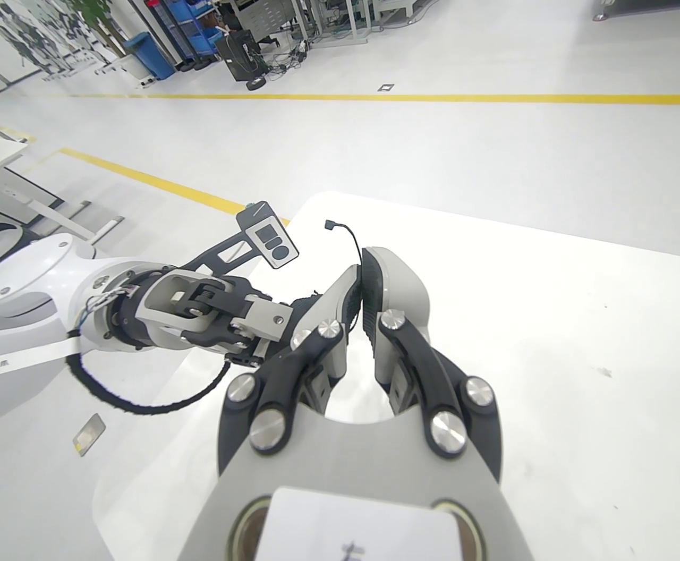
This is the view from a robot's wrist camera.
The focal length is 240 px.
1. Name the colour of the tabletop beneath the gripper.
White.
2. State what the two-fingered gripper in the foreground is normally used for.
It is used to grasp and hold objects so a robot can move them.
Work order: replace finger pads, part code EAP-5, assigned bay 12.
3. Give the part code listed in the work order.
EAP-5
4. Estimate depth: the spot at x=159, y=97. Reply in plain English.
Close to 3487 mm.
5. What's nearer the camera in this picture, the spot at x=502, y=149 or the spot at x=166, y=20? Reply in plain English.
The spot at x=502, y=149 is the nearer one.
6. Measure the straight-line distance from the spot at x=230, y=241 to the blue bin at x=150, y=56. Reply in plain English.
roughly 5686 mm
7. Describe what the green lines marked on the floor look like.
The floor lines are yellow, not green.
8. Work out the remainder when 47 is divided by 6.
5
